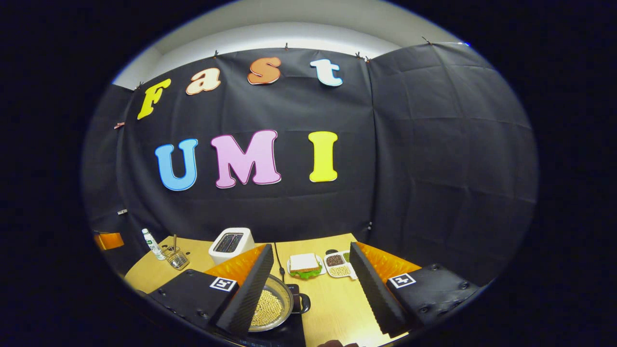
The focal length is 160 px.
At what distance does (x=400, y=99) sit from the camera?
72.0 cm

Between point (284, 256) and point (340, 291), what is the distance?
1.032 ft

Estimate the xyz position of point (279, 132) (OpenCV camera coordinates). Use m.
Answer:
(-0.163, -0.276, 0.809)

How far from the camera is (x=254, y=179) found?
80.3cm

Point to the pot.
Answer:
(270, 304)

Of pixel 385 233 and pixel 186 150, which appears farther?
pixel 385 233

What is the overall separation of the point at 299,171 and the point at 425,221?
78.5cm

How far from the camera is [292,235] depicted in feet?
2.886

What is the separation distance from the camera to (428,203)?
634mm

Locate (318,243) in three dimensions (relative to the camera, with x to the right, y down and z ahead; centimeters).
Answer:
(4.6, 36.2, 68.9)

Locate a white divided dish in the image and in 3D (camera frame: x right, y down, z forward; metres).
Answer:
(338, 264), at (0.111, 0.373, 0.494)

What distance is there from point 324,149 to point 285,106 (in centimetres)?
36.6

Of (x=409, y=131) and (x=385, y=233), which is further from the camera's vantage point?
(x=385, y=233)

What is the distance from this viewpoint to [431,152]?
1.995 ft

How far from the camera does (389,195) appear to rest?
0.880 m

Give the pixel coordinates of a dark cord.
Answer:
[282, 273]

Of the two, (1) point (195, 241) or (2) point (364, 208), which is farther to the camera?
(2) point (364, 208)

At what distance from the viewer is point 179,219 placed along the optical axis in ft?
2.262

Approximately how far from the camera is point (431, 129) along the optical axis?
0.582 m

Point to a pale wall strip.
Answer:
[299, 21]

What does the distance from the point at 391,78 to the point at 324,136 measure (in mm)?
691
